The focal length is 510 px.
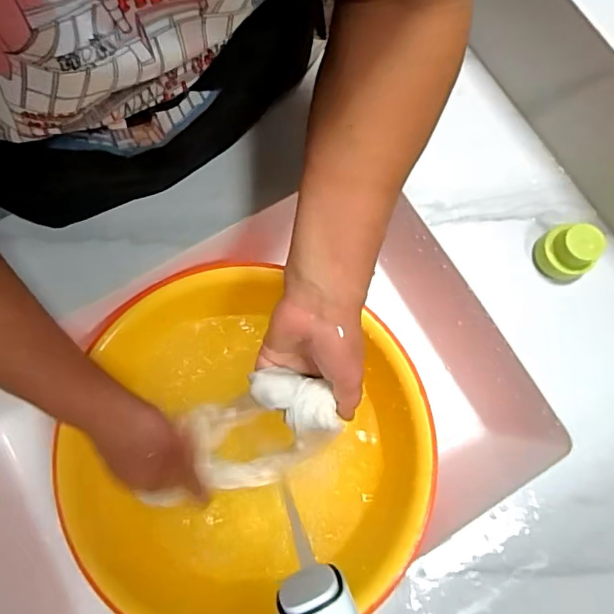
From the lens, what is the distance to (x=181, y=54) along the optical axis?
0.249 m

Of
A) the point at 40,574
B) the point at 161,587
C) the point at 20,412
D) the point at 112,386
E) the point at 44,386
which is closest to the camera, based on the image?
the point at 44,386

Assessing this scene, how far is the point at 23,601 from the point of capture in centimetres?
45.1

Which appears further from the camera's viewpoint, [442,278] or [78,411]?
[442,278]

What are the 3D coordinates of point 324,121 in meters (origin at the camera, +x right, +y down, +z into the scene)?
(0.009, -0.128, 0.352)

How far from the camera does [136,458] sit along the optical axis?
1.211ft

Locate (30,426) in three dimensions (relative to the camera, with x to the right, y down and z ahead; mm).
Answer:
(-306, 131, 541)

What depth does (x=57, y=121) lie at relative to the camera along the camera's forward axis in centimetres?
24.4

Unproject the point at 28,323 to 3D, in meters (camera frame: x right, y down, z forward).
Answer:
(-0.195, 0.011, 0.341)

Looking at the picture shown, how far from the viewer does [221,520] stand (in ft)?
1.710

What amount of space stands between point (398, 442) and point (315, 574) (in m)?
0.272

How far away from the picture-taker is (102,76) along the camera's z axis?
221 millimetres

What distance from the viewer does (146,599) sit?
0.411 meters

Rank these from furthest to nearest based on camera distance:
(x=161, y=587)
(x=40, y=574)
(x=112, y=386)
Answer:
(x=40, y=574) > (x=161, y=587) > (x=112, y=386)

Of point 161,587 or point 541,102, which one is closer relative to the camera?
point 161,587

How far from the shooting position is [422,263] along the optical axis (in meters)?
0.527

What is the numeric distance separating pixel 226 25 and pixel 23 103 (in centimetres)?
10.7

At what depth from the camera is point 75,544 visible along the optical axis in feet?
1.358

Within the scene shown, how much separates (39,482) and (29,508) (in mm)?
28

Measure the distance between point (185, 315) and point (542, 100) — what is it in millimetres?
401

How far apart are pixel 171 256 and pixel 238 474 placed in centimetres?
22.4

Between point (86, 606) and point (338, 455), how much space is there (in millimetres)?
299

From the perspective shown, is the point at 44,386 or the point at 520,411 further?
the point at 520,411
